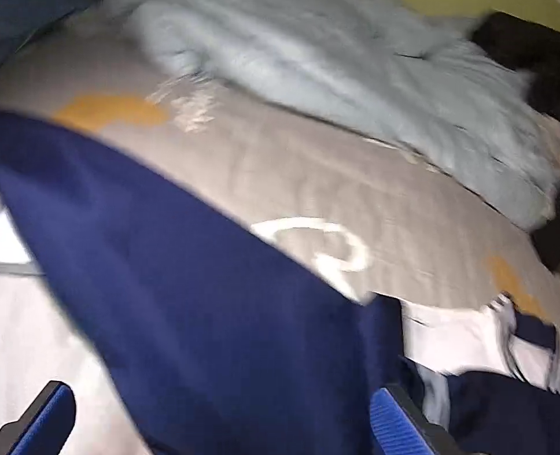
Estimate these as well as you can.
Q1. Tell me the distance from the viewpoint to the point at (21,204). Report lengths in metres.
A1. 0.178

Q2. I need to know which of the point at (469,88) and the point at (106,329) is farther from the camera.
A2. point at (469,88)

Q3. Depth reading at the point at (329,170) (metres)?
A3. 0.443

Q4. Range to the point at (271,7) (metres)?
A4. 0.549

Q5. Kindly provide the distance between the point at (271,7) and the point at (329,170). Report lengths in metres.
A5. 0.346

